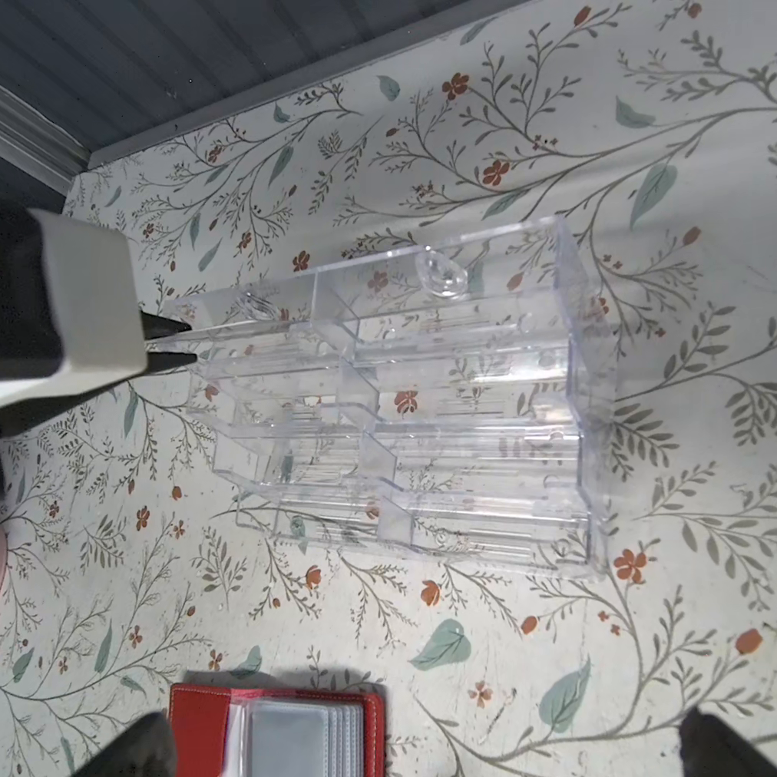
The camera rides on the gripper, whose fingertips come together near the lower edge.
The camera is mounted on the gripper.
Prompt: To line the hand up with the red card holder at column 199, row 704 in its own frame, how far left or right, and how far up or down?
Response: 14.4 centimetres to the left, 17.6 centimetres down

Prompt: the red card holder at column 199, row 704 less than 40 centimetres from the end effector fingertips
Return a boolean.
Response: true

